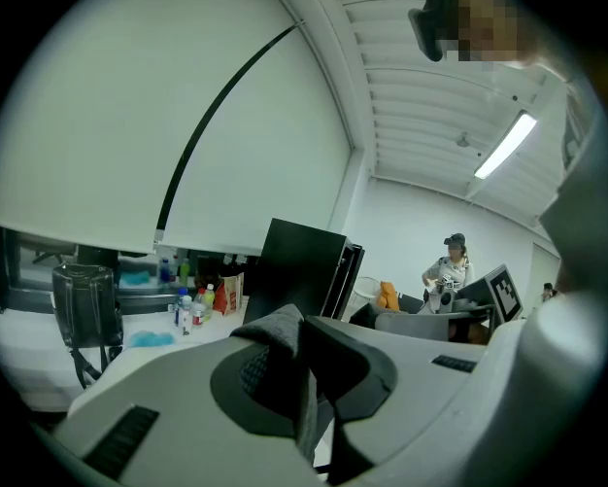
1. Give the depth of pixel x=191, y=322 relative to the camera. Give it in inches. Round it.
21 in.
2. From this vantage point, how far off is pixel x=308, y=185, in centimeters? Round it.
128 cm.
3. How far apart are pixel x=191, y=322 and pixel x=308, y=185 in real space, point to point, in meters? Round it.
1.29 m.
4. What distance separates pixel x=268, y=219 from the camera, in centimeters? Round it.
98 cm.
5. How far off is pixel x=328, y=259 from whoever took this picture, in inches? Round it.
21 in.
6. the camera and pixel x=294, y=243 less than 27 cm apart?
No.
